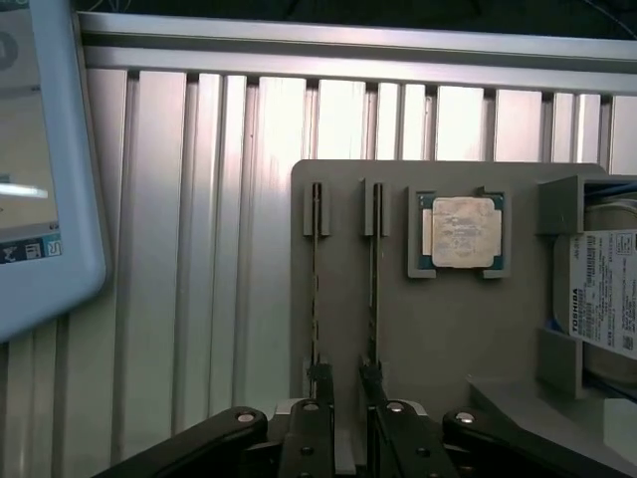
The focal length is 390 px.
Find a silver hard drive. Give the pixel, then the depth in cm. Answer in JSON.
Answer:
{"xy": [606, 288], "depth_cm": 20.2}

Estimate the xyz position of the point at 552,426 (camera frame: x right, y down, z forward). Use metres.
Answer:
(0.118, 0.091, 0.194)

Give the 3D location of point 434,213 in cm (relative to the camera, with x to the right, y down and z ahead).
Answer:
(7.2, -1.9, 24.0)

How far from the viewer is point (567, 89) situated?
264 mm

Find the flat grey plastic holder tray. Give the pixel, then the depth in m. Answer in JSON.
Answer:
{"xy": [447, 338], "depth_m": 0.253}

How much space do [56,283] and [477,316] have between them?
0.843 feet

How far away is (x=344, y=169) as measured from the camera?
10.03 inches

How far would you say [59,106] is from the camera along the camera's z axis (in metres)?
0.227

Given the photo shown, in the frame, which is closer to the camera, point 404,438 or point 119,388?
point 404,438

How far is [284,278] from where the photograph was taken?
258mm

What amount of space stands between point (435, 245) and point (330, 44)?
0.150m

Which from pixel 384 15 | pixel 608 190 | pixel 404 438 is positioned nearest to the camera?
pixel 404 438

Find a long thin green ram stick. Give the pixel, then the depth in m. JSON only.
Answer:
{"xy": [317, 270], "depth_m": 0.252}

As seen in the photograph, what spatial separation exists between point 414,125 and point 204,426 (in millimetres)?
229

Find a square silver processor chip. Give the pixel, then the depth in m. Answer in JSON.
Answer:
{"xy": [464, 230], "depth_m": 0.240}

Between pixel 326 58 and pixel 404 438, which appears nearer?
pixel 404 438

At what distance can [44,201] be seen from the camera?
22.6 centimetres

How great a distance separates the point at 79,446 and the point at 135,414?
4.4 centimetres

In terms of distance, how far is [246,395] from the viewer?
0.257 m

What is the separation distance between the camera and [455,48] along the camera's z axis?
26.2 centimetres

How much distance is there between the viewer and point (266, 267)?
258 mm
